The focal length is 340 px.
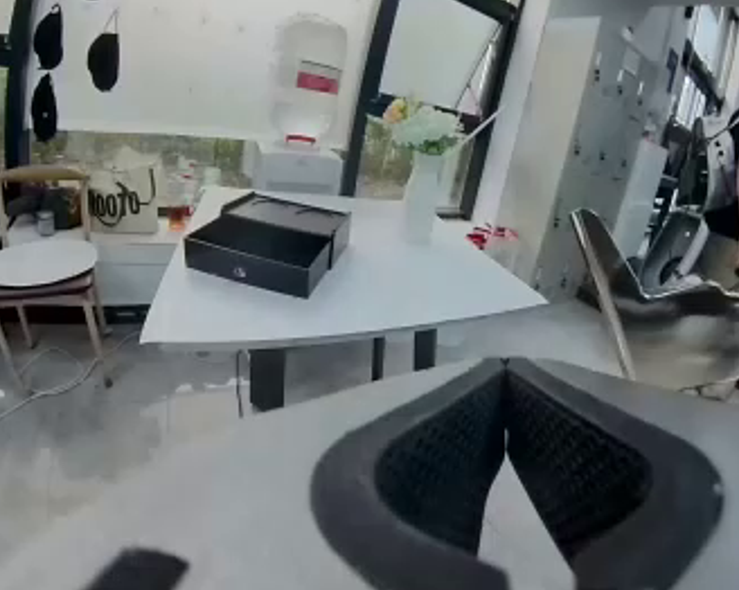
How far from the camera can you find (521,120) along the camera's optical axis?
5.819 ft

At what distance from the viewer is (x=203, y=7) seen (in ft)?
4.124

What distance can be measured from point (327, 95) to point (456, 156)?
1370 mm

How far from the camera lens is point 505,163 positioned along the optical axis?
1.978 m

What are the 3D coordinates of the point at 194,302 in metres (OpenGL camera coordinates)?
(-0.271, -0.021, -0.559)

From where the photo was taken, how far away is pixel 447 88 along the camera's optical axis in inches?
74.12

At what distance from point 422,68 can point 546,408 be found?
217.3cm

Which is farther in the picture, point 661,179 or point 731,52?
point 731,52

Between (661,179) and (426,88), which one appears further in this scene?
(661,179)

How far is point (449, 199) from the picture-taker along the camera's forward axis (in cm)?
242.3

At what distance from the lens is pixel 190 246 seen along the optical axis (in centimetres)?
61.6

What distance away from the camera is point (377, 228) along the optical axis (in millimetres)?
948

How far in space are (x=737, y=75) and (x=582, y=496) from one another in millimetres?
7993

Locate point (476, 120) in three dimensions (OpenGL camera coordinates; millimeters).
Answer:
(669, 1166, -2007)

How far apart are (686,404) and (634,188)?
2.768 metres

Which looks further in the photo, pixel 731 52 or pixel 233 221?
pixel 731 52

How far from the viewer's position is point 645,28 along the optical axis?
1.664m

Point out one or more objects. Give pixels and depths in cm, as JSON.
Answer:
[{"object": "open black box", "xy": [266, 246], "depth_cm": 71.9}]
